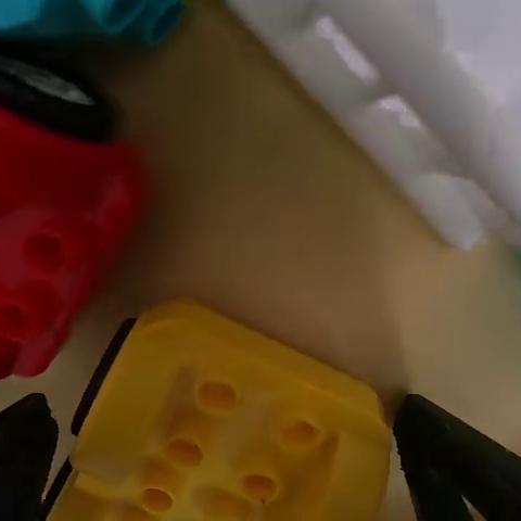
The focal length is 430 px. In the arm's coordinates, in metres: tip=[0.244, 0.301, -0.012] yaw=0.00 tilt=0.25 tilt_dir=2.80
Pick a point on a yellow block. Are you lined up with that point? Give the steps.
Yellow block: pixel (221, 396)
Going straight down, the gripper lands at: (221, 418)
Error right in the image ≈ 0.002 m
Error up in the image ≈ 0.013 m
Image right, in the arm's axes = (cos(yaw), sin(yaw)) = (cos(0.00), sin(0.00)) = (1.000, 0.000)
Image up, in the arm's axes = (-sin(yaw), cos(yaw)) = (0.000, 1.000)
Move = error right * image right + error up * image up = 0.002 * (1.000, 0.000) + 0.013 * (0.000, 1.000) = (0.002, 0.013) m
Goal = tip + move = (0.244, 0.301) + (0.002, 0.013) = (0.246, 0.314) m
Length of the move = sqrt(0.002^2 + 0.013^2) = 0.013 m
Lined up (within 0.02 m)? 0.013 < 0.02, so yes
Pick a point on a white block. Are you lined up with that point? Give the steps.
White block: pixel (357, 81)
Going straight down, the gripper lands at: (221, 418)
Error right in the image ≈ 0.022 m
Error up in the image ≈ 0.070 m
Image right, in the arm's axes = (cos(yaw), sin(yaw)) = (cos(0.00), sin(0.00)) = (1.000, 0.000)
Image up, in the arm's axes = (-sin(yaw), cos(yaw)) = (0.000, 1.000)
Move = error right * image right + error up * image up = 0.022 * (1.000, 0.000) + 0.070 * (0.000, 1.000) = (0.022, 0.070) m
Goal = tip + move = (0.244, 0.301) + (0.022, 0.070) = (0.266, 0.371) m
Length of the move = sqrt(0.022^2 + 0.070^2) = 0.073 m
Lined up (within 0.02 m)? 0.073 >= 0.02, so no
